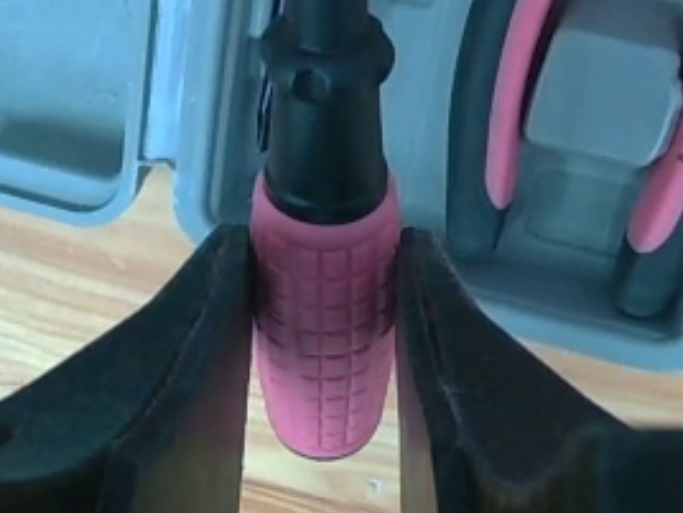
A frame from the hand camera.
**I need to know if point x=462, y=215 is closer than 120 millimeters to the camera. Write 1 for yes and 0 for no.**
0

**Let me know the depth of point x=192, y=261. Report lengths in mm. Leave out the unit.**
131

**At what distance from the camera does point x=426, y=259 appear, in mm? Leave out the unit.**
130

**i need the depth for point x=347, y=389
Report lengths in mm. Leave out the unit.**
150

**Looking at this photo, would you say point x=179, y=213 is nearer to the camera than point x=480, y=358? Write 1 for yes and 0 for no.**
0

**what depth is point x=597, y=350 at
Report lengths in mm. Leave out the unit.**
211

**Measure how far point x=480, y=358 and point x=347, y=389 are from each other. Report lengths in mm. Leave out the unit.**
55

